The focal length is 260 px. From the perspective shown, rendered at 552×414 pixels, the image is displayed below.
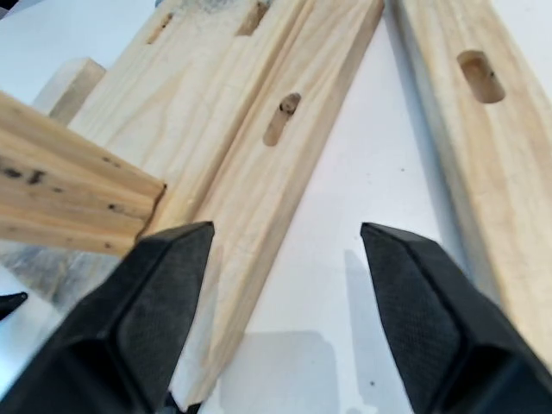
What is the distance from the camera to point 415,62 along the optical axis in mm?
140

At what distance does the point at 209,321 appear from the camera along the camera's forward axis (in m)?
0.110

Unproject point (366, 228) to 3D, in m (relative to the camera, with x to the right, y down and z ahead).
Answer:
(0.031, 0.003, 0.095)

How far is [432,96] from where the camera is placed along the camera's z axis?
123 mm

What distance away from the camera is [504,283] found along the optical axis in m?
0.084

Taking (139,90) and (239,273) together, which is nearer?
(239,273)

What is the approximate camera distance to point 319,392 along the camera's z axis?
0.104 m

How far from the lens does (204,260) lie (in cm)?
9.3

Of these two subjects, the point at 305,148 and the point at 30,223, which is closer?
the point at 30,223

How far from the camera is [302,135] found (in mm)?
131

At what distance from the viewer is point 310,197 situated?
13.4 cm

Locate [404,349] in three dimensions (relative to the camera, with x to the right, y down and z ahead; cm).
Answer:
(3.3, 3.4, 6.9)

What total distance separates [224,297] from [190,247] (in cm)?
4.0

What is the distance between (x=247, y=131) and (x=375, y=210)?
0.256ft

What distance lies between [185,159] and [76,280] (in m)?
0.080

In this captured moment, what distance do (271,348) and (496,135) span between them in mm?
127

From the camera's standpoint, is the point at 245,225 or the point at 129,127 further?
the point at 129,127

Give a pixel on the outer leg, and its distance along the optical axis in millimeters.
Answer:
(466, 129), 108 millimeters
